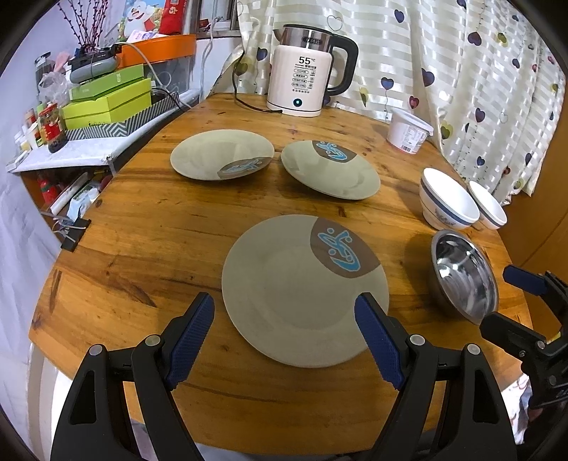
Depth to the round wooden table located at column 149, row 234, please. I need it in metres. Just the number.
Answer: 0.204
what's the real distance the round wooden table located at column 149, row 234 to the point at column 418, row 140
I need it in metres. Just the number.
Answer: 0.563
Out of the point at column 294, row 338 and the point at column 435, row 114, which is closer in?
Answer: point at column 294, row 338
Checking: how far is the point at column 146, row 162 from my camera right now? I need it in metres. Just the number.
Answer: 0.285
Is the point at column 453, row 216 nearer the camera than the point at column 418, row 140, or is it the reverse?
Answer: point at column 453, row 216
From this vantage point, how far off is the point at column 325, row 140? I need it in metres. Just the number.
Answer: 0.397
